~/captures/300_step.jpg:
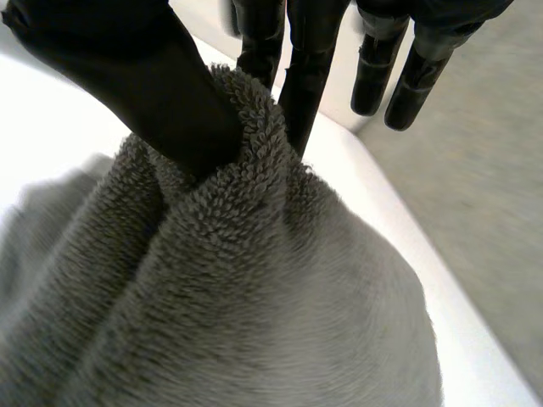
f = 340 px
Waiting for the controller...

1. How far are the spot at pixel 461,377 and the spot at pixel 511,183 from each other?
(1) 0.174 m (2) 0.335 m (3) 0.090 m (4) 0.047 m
2
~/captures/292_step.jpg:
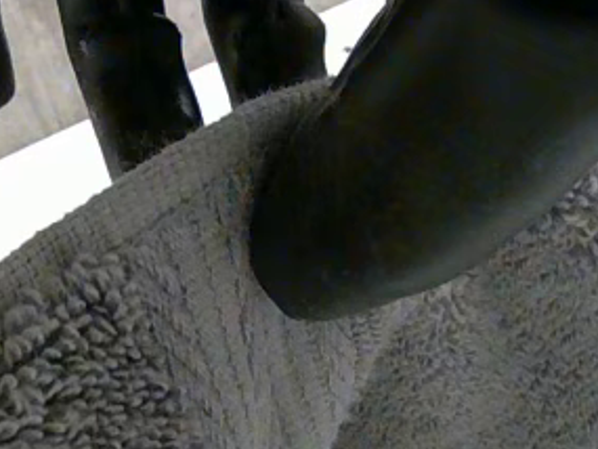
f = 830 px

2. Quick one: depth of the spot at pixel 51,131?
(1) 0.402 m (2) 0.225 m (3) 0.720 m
3
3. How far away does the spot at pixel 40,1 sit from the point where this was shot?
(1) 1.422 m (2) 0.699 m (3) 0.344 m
2
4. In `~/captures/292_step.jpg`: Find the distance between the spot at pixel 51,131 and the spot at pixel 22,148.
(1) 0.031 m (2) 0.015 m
1
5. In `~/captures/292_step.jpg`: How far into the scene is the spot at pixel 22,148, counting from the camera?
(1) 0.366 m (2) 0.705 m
2
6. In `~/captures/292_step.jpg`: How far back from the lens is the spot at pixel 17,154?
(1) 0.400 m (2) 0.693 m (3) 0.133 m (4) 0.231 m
2
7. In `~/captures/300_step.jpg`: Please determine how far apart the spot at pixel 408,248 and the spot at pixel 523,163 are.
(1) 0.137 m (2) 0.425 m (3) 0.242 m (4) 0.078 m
3
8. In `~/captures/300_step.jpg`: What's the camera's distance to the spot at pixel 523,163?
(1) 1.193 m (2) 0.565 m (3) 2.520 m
2
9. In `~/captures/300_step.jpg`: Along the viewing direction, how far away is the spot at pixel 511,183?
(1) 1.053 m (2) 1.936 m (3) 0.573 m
3
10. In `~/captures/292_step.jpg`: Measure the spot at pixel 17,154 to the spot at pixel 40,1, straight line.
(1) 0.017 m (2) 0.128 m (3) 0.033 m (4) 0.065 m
2
